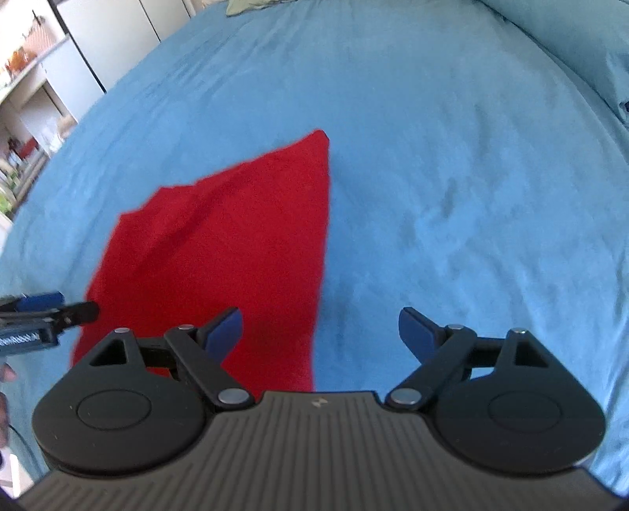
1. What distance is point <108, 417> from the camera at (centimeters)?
Approximately 4.4 cm
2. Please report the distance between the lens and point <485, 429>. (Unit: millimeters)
Approximately 46 mm
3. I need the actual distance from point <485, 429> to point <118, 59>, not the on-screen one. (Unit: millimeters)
Approximately 1472 mm
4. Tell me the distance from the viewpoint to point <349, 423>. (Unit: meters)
Approximately 0.053 m
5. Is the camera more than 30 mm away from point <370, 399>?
Yes
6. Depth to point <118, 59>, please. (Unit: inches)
Approximately 31.8 in
